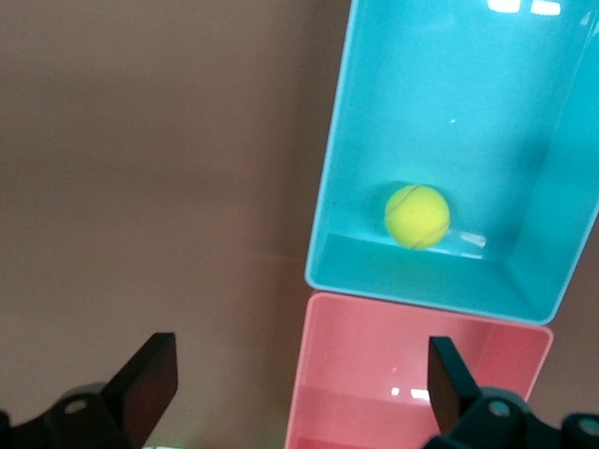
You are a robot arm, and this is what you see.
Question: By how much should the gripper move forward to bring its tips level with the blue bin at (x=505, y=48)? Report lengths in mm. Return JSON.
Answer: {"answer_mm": 275}

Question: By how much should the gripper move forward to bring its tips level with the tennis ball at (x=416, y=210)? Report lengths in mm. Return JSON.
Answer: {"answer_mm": 258}

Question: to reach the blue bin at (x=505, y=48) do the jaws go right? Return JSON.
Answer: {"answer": true}

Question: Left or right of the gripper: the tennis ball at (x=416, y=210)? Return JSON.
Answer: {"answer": "right"}

